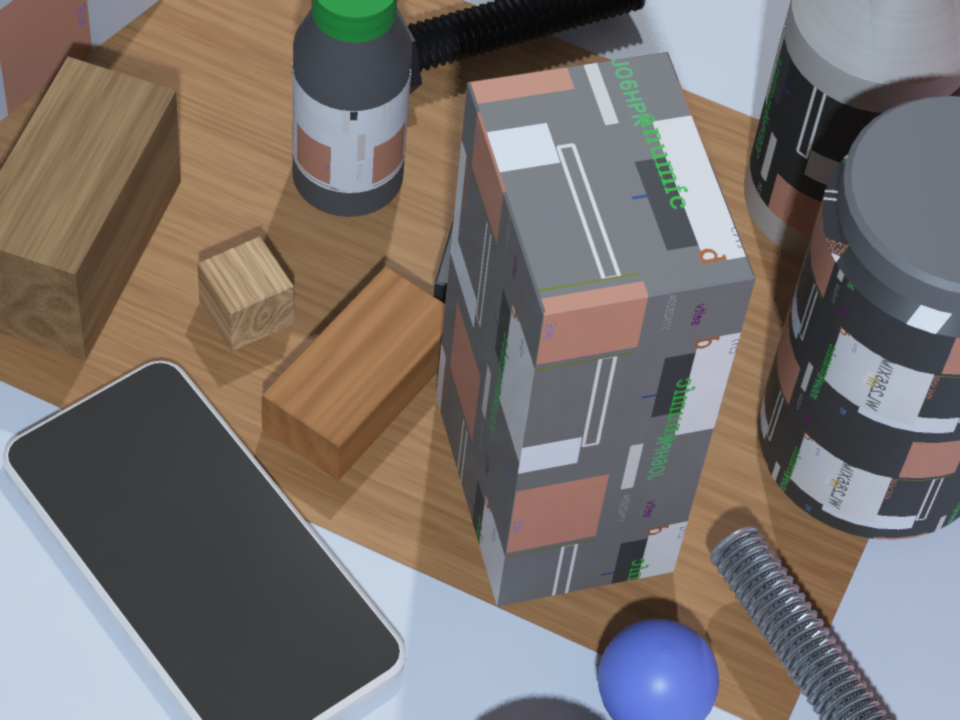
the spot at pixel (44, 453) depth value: 83.5 cm
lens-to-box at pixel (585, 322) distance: 68.6 cm
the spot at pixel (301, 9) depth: 96.7 cm
